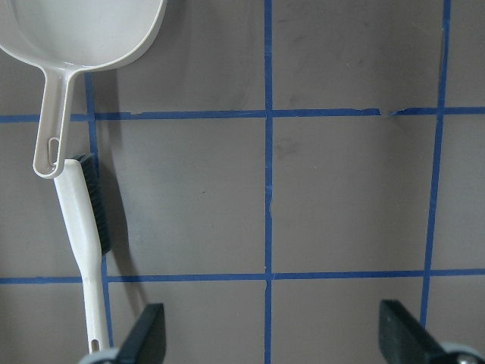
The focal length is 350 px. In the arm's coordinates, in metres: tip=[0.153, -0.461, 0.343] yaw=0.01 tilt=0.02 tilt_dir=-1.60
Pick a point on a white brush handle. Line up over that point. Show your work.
White brush handle: at (73, 195)
Where the gripper would land: (253, 196)
Gap right in the image ≈ -0.229 m
Gap up in the image ≈ 0.014 m
Image right, in the arm's axes = (cos(yaw), sin(yaw)) = (cos(0.01), sin(0.01)) = (1.000, 0.010)
Image up, in the arm's axes = (-sin(yaw), cos(yaw)) = (-0.010, 1.000)
Move = gap right × image right + gap up × image up = -0.229 × (1.000, 0.010) + 0.014 × (-0.010, 1.000) = (-0.229, 0.012) m
New position = tip + move = (0.153, -0.461) + (-0.229, 0.012) = (-0.076, -0.449) m
Distance to move = √((-0.229)² + 0.012²) = 0.229 m
Lined up to begin with (within 0.02 m)? 0.229 ≥ 0.02, so no
